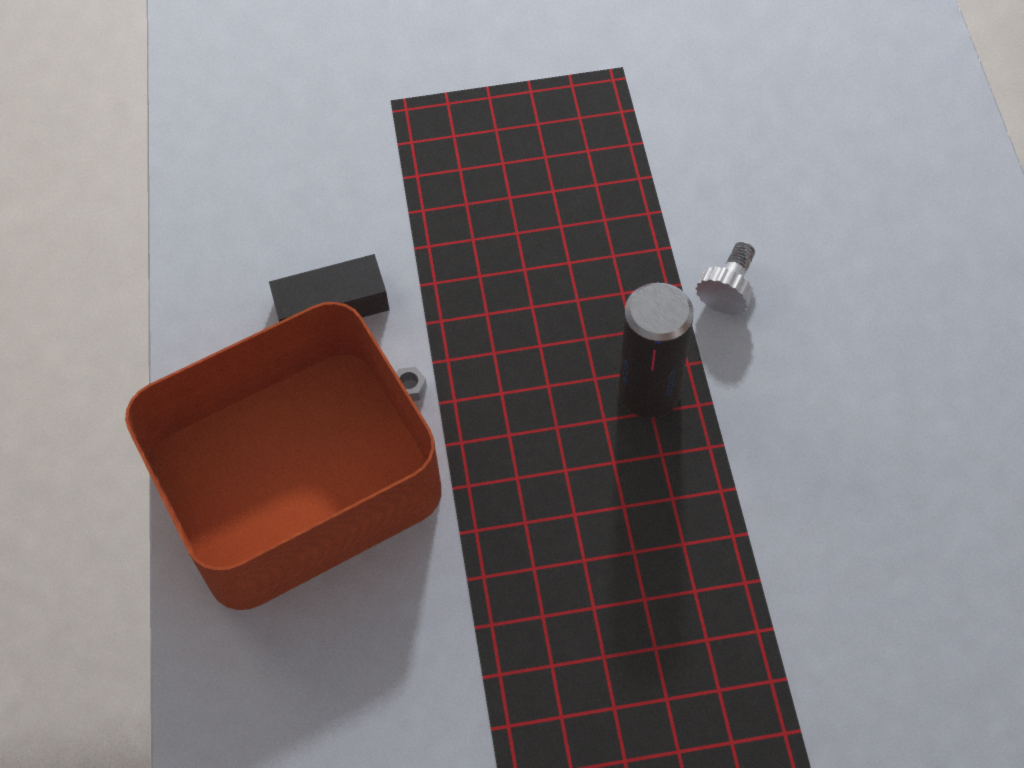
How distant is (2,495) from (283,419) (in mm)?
877

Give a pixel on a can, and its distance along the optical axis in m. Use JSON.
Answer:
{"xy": [654, 349], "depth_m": 1.094}

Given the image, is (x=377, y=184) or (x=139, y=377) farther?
(x=139, y=377)

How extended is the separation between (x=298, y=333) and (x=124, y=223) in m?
1.058

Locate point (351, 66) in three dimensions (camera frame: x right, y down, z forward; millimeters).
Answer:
(-158, -313, 1398)

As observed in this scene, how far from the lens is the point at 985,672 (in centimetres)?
108.3

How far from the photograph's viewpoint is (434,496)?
1.143 meters

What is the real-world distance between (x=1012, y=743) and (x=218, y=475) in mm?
657

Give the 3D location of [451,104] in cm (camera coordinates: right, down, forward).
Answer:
(-5.8, -27.0, 137.0)

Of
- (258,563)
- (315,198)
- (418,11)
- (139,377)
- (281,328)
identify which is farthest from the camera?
(139,377)

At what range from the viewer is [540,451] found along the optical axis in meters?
1.184

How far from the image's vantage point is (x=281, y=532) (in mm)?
1151

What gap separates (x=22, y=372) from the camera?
2011 mm

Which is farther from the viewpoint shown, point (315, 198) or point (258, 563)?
point (315, 198)

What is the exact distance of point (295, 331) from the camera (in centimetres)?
117.3

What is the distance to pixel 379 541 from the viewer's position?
114.5 centimetres

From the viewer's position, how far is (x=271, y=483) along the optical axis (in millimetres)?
1173

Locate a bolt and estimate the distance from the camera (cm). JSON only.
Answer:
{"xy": [728, 282], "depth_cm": 120.6}

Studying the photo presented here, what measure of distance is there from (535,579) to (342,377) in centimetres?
24.8
